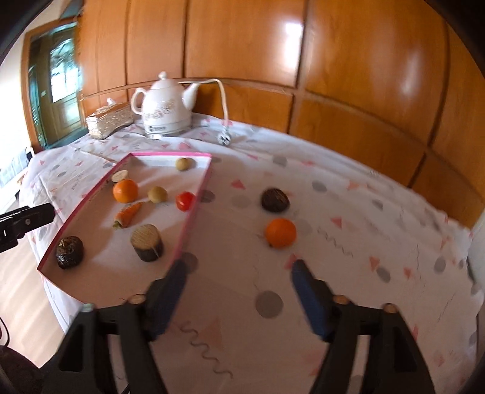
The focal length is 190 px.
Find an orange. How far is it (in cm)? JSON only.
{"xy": [280, 233], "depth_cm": 21.7}
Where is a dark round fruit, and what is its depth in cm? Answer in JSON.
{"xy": [275, 201], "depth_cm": 27.0}
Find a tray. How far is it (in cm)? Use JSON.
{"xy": [112, 272], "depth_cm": 17.3}
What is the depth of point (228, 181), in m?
0.324
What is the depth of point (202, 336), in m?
0.143
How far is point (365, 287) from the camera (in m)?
0.190
